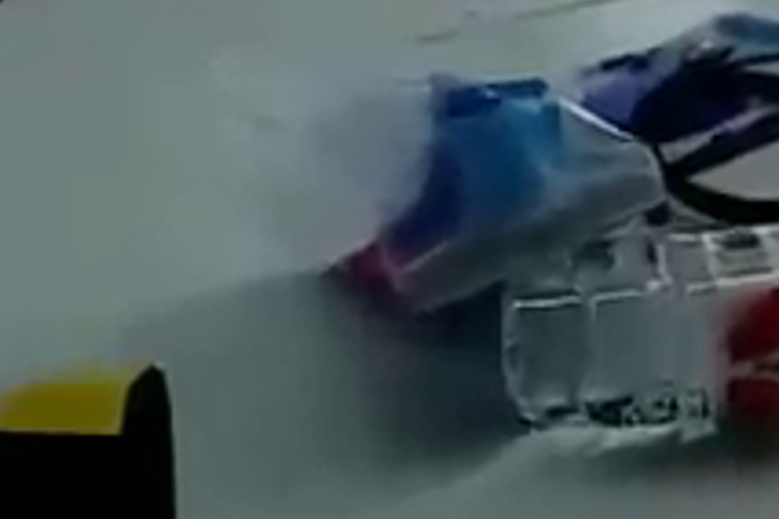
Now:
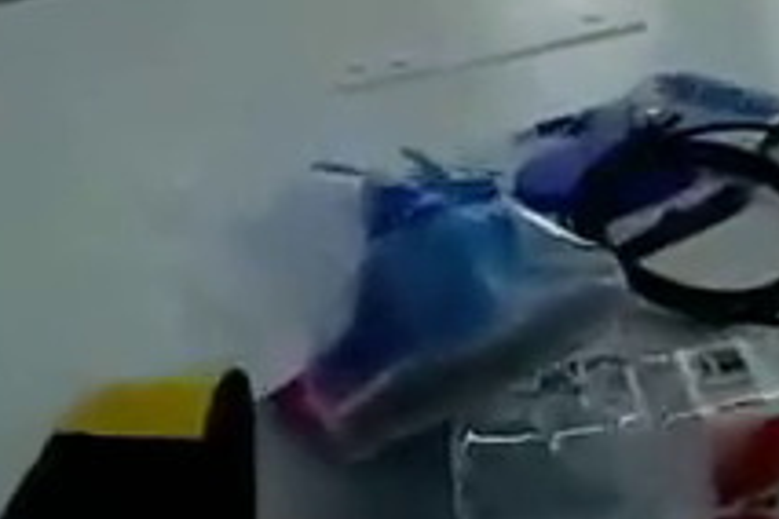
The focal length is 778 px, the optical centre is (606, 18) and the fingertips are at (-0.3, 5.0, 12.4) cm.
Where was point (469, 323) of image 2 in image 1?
[521, 200]
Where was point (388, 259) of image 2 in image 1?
[452, 142]
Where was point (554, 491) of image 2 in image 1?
[590, 350]
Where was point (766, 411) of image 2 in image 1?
[772, 281]
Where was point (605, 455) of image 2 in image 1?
[634, 318]
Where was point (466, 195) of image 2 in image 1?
[521, 91]
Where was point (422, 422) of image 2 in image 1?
[478, 283]
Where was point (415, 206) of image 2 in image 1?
[476, 99]
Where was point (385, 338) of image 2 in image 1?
[448, 209]
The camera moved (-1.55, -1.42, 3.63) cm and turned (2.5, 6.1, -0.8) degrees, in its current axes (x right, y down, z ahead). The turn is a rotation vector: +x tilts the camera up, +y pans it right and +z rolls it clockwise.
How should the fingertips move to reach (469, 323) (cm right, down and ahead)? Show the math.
Match in image 1: (521, 200)
Lens distortion: too large to triangulate
Depth ~ 18.8 cm
Right of the camera ~ -3.5 cm
Down from the camera ~ 7.9 cm
From the fingertips = (right, down, depth) - fingertips = (-3.5, 7.9, 18.8) - (-0.3, 5.0, 12.4) = (-3.2, 2.9, 6.4) cm
Is that point where the fingertips would close? no
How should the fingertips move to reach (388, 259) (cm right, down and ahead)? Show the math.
Match in image 1: (452, 142)
Lens distortion: too large to triangulate
Depth ~ 18.3 cm
Right of the camera ~ -5.5 cm
Down from the camera ~ 6.1 cm
From the fingertips = (right, down, depth) - fingertips = (-5.5, 6.1, 18.3) - (-0.3, 5.0, 12.4) = (-5.2, 1.1, 5.9) cm
Is that point where the fingertips would close? no
